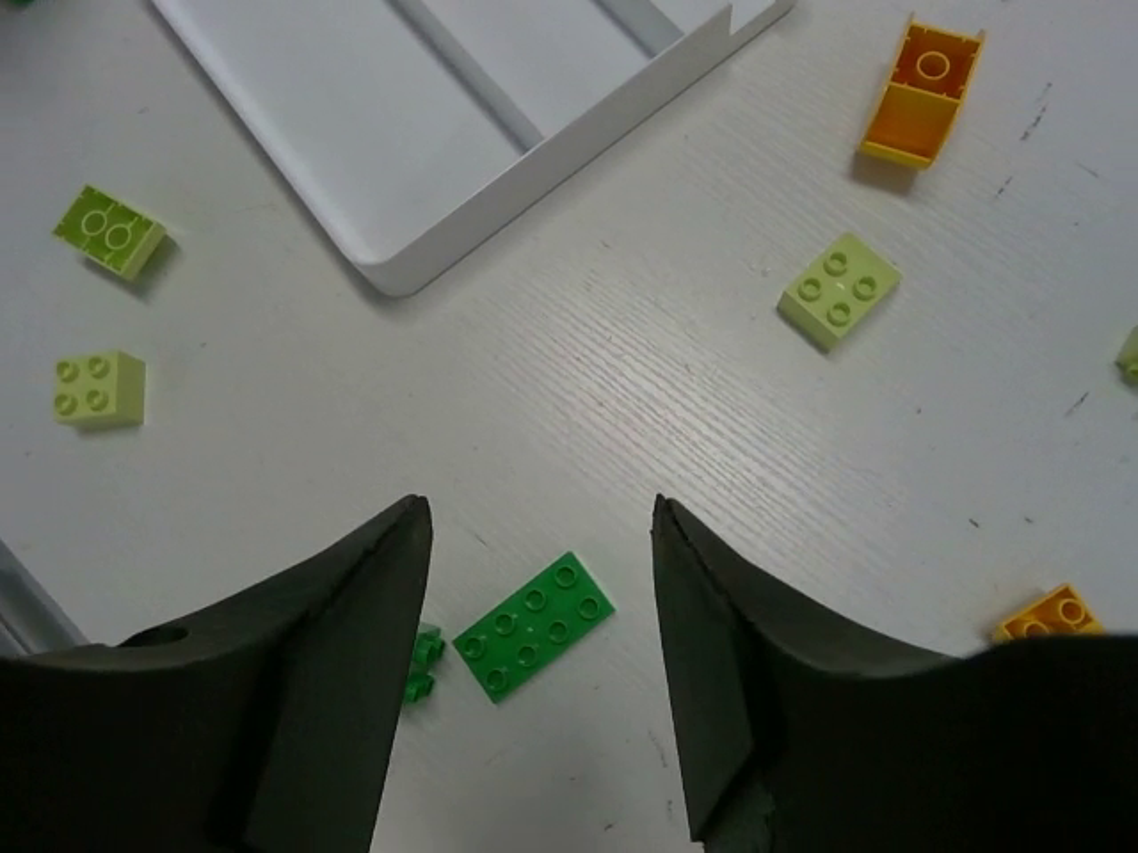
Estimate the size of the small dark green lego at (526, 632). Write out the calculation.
Actual size ≈ 6.3 cm
Opposite edges: (473, 674), (592, 581)
Size in the image = √((592 - 473)² + (674 - 581)²) = 151 px
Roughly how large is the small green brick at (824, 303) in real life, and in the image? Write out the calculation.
Actual size ≈ 4.4 cm
Opposite edges: (798, 330), (873, 255)
Size in the image = √((873 - 798)² + (330 - 255)²) = 106 px
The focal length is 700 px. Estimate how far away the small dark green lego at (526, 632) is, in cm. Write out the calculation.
Depth = focal length · actual size / size in the image = 700 · 6.3 / 151 = 29.2 cm
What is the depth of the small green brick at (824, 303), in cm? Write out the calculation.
Depth = focal length · actual size / size in the image = 700 · 4.4 / 106 = 29.1 cm
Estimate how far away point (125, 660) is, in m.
0.064
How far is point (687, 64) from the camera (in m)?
0.325
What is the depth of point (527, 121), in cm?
33.3
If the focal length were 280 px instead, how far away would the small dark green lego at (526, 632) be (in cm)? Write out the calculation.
Depth = focal length · actual size / size in the image = 280 · 6.3 / 151 = 11.7 cm
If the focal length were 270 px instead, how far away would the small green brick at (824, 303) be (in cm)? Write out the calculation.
Depth = focal length · actual size / size in the image = 270 · 4.4 / 106 = 11.2 cm
